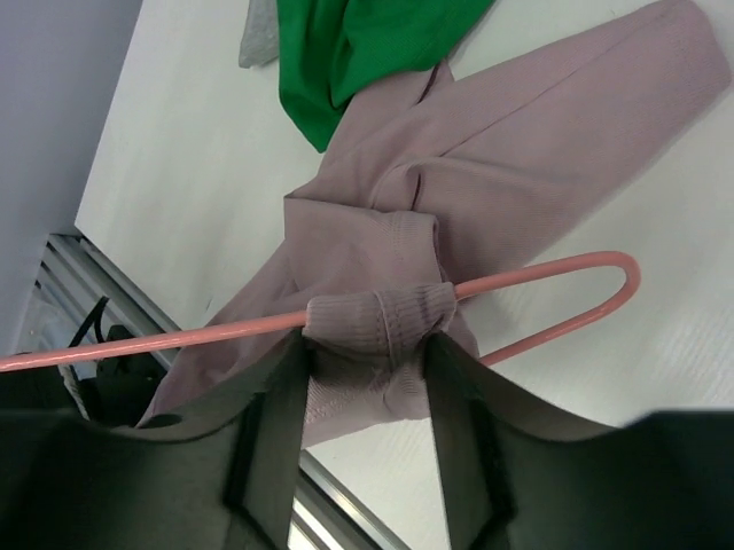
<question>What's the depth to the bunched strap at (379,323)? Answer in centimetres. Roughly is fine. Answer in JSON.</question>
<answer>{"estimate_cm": 14}</answer>
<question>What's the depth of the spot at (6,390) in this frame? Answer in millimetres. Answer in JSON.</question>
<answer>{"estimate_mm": 329}</answer>
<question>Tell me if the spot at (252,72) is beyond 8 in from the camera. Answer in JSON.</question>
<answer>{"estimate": true}</answer>
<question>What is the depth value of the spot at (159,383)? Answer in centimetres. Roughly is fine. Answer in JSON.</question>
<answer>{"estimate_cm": 42}</answer>
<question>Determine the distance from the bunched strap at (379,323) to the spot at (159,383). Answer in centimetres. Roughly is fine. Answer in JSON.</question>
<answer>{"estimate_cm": 36}</answer>
